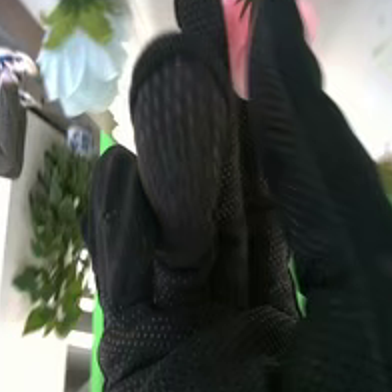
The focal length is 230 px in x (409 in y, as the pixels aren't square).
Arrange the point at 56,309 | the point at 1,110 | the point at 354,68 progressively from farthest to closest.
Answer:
the point at 56,309 > the point at 1,110 > the point at 354,68

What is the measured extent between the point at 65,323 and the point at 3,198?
1.012 m

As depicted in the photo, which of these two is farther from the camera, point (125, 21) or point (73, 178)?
point (73, 178)

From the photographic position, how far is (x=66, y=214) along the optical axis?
2.700 metres

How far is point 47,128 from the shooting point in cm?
264.3

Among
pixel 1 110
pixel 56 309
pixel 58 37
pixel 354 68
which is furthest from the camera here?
pixel 56 309

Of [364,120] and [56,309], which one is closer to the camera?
[364,120]

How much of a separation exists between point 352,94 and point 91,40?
177 mm

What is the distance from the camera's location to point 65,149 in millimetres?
2760

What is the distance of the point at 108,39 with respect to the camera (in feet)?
0.376

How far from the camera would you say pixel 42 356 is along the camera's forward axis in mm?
2721

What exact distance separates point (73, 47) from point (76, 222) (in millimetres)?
3018

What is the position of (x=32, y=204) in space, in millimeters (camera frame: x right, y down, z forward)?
(-1824, 56, 2560)

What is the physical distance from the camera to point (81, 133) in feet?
9.077

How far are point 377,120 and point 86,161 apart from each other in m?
3.043

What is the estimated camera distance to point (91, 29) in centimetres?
10.9

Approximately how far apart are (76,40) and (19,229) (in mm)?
3002

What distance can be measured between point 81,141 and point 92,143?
132 mm

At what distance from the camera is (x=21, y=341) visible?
8.318 ft

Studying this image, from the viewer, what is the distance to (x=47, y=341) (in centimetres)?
274.4

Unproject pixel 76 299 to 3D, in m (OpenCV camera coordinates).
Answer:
(-1.453, 0.708, 2.793)

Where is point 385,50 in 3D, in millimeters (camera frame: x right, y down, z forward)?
(114, -49, 132)

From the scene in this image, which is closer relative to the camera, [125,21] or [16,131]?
[125,21]
